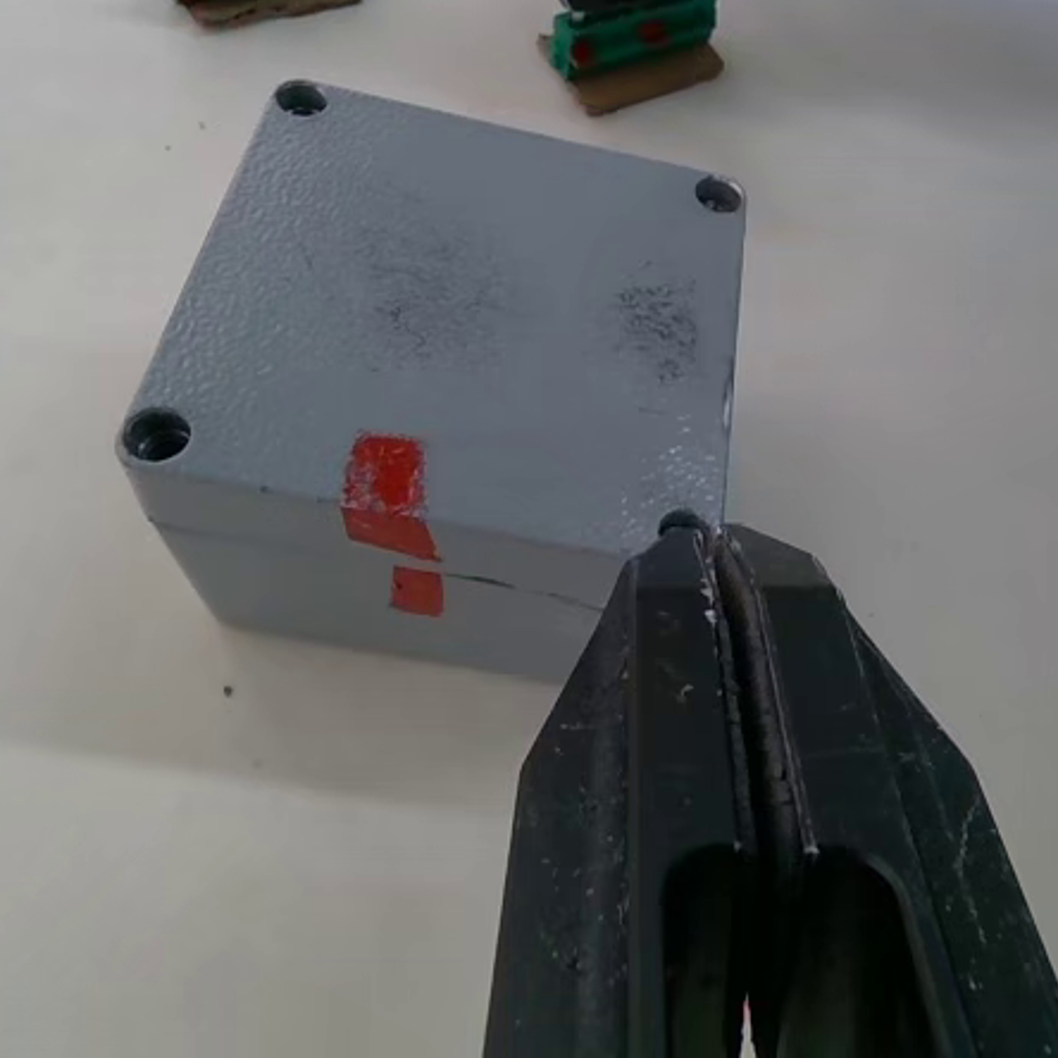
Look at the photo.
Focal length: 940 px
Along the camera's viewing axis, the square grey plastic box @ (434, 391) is 12.1 cm out.
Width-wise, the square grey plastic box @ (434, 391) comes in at 7.4 cm.
